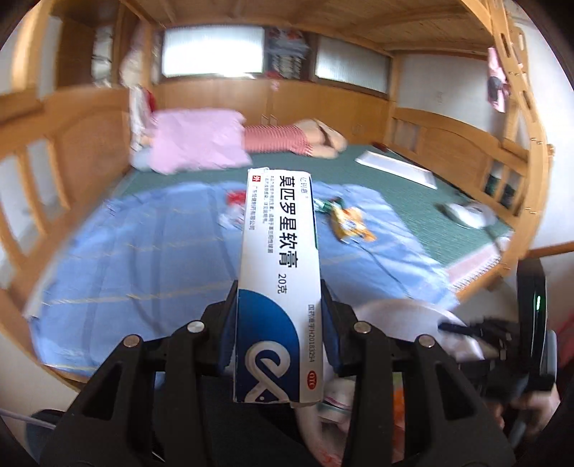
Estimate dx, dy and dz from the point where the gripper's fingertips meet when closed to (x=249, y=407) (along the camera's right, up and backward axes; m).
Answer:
(-0.031, -0.157, -0.051)

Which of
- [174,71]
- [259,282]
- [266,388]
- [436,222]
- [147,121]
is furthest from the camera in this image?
[174,71]

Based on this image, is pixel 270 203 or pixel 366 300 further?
pixel 366 300

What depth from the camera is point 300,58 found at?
1389 mm

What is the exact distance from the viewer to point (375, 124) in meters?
1.686

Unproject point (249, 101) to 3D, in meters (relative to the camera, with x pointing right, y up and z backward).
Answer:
(-0.205, 0.919, -1.367)

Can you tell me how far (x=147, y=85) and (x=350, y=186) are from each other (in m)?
1.429

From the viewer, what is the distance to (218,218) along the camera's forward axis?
0.623 m

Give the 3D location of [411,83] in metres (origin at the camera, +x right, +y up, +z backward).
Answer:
(1.126, 1.244, -1.293)

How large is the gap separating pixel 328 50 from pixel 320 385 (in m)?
1.946

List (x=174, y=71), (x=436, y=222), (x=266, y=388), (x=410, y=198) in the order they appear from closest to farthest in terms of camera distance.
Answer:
(x=266, y=388)
(x=436, y=222)
(x=410, y=198)
(x=174, y=71)

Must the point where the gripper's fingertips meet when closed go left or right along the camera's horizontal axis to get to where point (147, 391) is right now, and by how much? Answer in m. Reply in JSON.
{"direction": "left", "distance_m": 0.047}

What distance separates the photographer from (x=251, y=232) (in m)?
0.128

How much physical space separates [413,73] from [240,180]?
1.741 metres

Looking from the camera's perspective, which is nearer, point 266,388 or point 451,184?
point 266,388

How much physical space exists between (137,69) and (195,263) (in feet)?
4.946

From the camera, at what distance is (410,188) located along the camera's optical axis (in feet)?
3.224

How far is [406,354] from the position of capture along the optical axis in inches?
2.59

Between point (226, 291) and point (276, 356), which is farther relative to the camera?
point (226, 291)

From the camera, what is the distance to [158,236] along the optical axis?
530mm

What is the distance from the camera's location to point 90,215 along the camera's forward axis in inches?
22.47

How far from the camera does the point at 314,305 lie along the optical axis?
107 millimetres

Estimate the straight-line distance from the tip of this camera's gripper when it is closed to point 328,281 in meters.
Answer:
0.342

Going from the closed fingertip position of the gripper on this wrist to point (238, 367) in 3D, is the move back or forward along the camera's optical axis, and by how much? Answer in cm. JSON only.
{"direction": "back", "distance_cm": 4.1}

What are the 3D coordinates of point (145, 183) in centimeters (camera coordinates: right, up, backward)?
(-57.5, 20.5, -81.9)

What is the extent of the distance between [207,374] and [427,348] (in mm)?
83

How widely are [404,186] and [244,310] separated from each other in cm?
115.0
